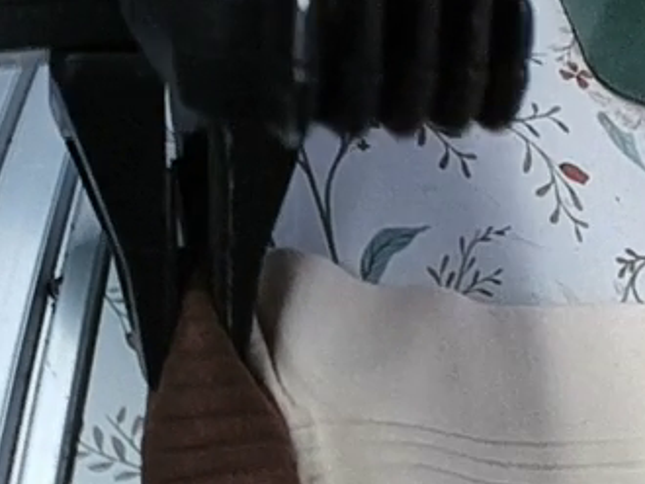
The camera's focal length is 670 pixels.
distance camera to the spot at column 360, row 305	17cm
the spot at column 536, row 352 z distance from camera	17cm
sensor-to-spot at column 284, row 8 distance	5cm
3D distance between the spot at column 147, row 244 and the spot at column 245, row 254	2cm
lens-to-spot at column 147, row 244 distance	13cm
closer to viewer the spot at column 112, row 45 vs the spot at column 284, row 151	the spot at column 112, row 45
